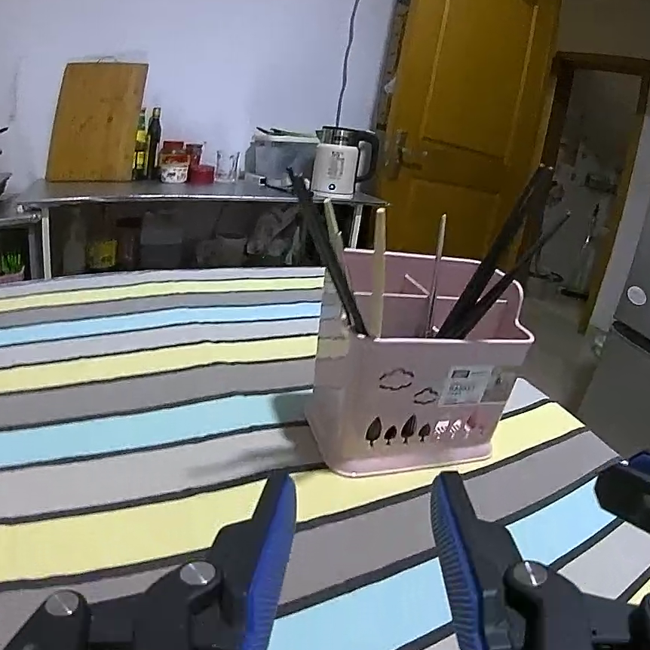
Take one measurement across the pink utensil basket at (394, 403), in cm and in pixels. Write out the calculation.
True size ≈ 15.0 cm
Edge pixels: (317, 354), (513, 384)
Apparent size = sqrt((513 - 317)^2 + (384 - 354)^2) = 198 px
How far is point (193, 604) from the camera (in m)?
0.065
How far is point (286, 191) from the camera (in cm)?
142.7
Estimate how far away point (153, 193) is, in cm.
117.2
